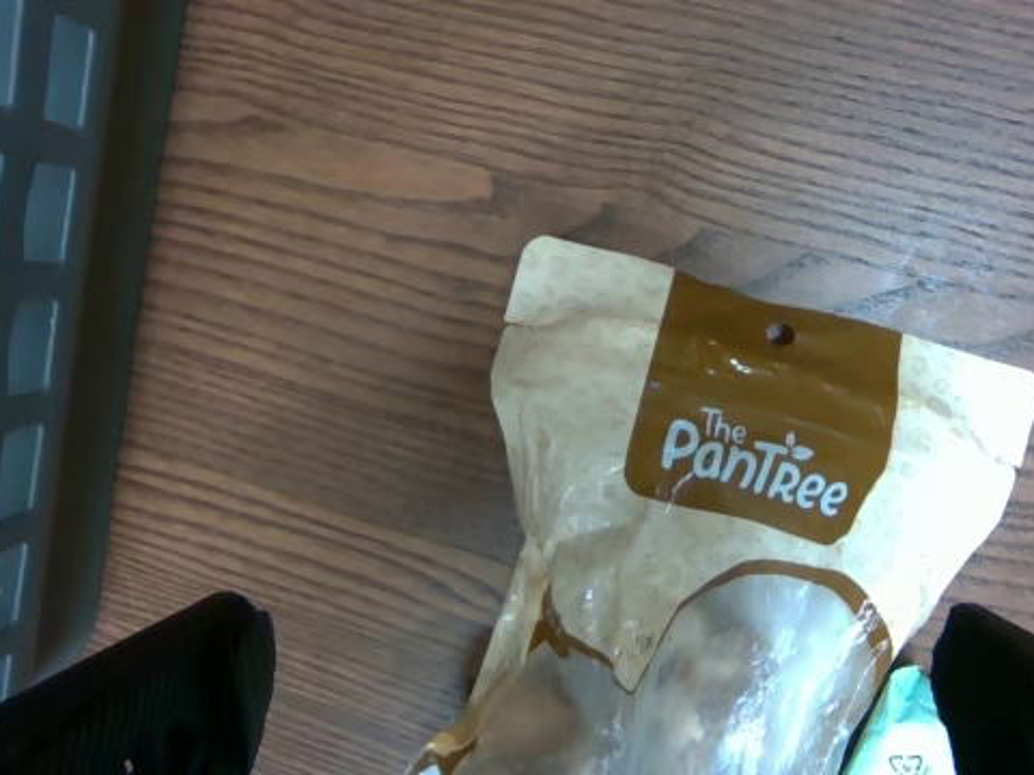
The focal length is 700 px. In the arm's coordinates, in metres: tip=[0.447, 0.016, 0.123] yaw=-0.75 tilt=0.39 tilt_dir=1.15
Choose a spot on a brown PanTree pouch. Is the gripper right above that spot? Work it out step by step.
Brown PanTree pouch: at (767, 448)
Where the gripper would land: (636, 490)
Offset right in the picture ~ 0.034 m
Offset up in the picture ~ 0.011 m
Picture right, in the arm's axes = (cos(yaw), sin(yaw)) = (cos(-0.75), sin(-0.75)) = (0.732, -0.682)
Picture up, in the arm's axes = (-sin(yaw), cos(yaw)) = (0.682, 0.732)
Move = offset right * picture right + offset up * picture up = 0.034 * (0.732, -0.682) + 0.011 * (0.682, 0.732) = (0.032, -0.015) m
Target = tip + move = (0.447, 0.016) + (0.032, -0.015) = (0.479, 0.001) m
Length of the move = sqrt(0.032**2 + (-0.015)**2) = 0.035 m
Lined up (within 0.02 m)? 0.035 >= 0.02, so no
